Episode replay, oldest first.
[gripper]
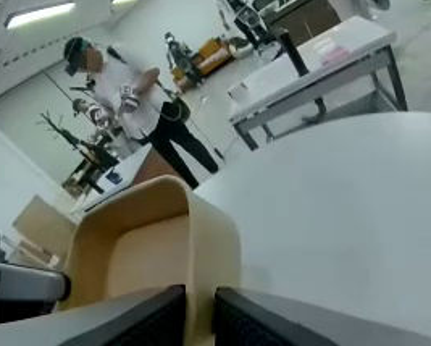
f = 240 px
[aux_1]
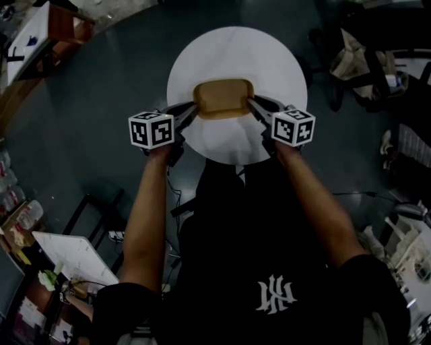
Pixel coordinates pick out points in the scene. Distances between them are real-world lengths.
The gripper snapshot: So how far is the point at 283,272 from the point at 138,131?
roughly 169 centimetres

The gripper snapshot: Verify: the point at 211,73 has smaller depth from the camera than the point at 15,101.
nope

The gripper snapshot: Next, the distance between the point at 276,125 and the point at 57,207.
roughly 343 centimetres

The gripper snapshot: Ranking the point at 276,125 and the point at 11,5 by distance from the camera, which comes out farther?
the point at 11,5

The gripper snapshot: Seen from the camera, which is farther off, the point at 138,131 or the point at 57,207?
the point at 57,207

